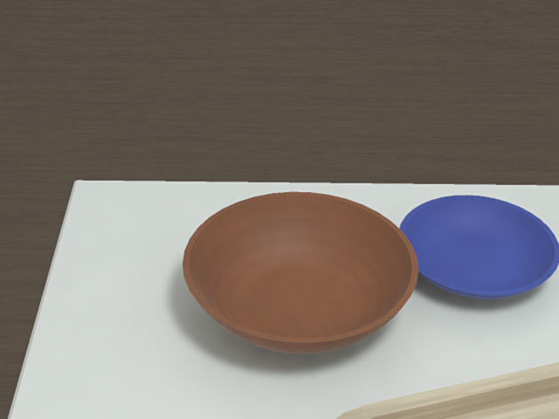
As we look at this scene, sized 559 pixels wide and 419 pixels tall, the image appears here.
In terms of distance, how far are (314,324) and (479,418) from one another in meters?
0.092

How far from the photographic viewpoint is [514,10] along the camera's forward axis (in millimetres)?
2226

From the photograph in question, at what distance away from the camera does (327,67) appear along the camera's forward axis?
1.998 meters

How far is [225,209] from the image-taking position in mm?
510

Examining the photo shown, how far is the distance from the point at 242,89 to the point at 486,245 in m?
1.423

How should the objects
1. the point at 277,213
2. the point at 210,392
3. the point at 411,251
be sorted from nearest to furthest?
the point at 210,392 → the point at 411,251 → the point at 277,213

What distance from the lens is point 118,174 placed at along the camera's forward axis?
1.685m

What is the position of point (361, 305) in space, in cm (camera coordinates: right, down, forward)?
(4.0, 4.8, 49.2)

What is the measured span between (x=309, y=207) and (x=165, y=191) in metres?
0.098

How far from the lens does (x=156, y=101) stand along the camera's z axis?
188.0 centimetres

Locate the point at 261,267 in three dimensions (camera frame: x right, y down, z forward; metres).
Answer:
(-0.009, 0.030, 0.514)

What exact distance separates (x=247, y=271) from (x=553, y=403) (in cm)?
16.3

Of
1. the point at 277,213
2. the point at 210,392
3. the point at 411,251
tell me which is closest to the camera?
the point at 210,392

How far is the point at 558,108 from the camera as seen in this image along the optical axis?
74.10 inches

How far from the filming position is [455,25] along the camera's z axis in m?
2.158

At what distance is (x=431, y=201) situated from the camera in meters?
0.543

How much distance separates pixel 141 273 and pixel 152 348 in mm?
56

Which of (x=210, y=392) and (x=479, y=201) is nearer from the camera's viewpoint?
(x=210, y=392)

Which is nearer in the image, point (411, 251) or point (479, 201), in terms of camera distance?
point (411, 251)

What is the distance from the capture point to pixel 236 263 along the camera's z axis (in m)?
0.508

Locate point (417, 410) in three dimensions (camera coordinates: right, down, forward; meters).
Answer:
(0.060, 0.087, 0.428)

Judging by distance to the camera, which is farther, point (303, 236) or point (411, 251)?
point (303, 236)

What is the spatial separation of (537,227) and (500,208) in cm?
2.4
